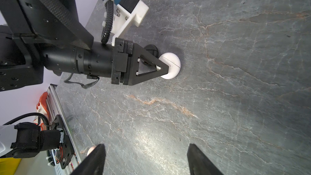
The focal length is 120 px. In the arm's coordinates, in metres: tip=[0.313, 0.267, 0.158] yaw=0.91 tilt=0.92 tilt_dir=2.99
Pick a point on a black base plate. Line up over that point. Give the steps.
Black base plate: at (67, 157)
Going straight down, the gripper lands at: (188, 134)
Error right in the picture ≈ -0.394 m
Error up in the picture ≈ -0.078 m
Picture right, in the arm's axes = (cos(yaw), sin(yaw)) = (cos(0.91), sin(0.91)) = (0.614, 0.790)
Picture up, in the arm's axes = (-sin(yaw), cos(yaw)) = (-0.790, 0.614)
Move = error right * picture right + error up * picture up = -0.394 * (0.614, 0.790) + (-0.078) * (-0.790, 0.614) = (-0.180, -0.359) m
Goal = tip + move = (0.313, 0.267) + (-0.180, -0.359) = (0.133, -0.092) m
Distance to move = sqrt((-0.180)^2 + (-0.359)^2) = 0.402 m
Lined up to begin with (within 0.02 m)? 0.402 >= 0.02, so no
